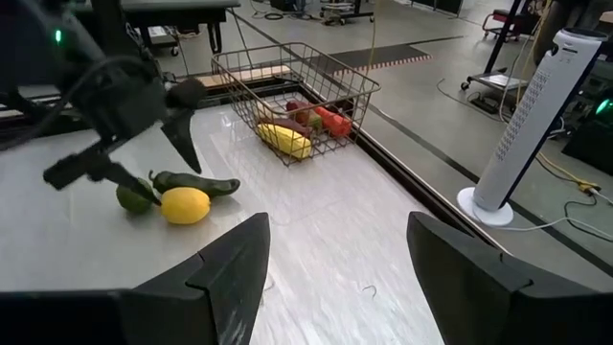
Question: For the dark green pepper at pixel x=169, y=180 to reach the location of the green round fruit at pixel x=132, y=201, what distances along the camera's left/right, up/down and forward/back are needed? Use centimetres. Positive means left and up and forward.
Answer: [4.1, -2.9, -2.4]

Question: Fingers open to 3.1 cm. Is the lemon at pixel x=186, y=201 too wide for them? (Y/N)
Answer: Y.

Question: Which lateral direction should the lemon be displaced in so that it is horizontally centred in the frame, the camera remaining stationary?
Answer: right

